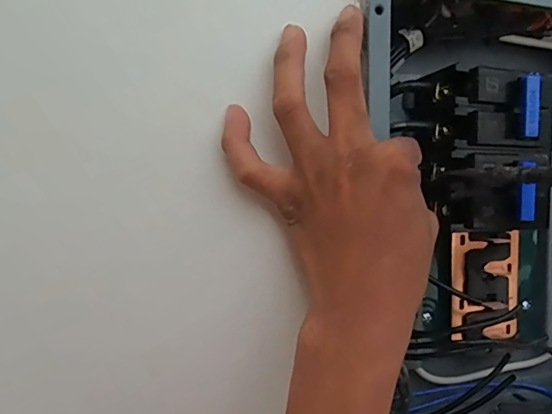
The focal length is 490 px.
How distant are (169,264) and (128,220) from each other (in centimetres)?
3.1

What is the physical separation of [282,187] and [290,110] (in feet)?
0.127

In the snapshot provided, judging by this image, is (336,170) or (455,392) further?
(455,392)

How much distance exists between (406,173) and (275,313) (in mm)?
117

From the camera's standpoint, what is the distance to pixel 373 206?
0.745 feet

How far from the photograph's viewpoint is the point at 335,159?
23.8 cm

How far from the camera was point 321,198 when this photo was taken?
0.793 feet

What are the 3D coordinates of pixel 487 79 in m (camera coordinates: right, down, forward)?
(0.123, -0.075, 0.275)

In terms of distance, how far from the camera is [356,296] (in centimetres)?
22.3

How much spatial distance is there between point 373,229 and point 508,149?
0.390 feet

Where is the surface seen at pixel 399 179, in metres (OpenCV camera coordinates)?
(0.057, -0.013, 0.226)

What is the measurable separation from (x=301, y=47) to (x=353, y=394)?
17.3cm

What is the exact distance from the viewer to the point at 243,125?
262 millimetres

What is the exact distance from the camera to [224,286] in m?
0.287

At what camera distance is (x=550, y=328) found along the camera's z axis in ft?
1.217

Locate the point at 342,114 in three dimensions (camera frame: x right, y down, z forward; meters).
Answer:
(0.032, -0.045, 0.242)

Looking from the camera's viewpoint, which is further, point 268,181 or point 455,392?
point 455,392

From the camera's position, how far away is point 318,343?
0.729 feet

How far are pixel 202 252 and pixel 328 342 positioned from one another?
0.102m

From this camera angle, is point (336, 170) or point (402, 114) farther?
point (402, 114)

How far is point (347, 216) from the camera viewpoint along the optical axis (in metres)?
0.231

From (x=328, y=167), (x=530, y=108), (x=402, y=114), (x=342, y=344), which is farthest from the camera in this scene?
(x=402, y=114)

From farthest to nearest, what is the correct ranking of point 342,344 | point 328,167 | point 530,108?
point 530,108 > point 328,167 > point 342,344
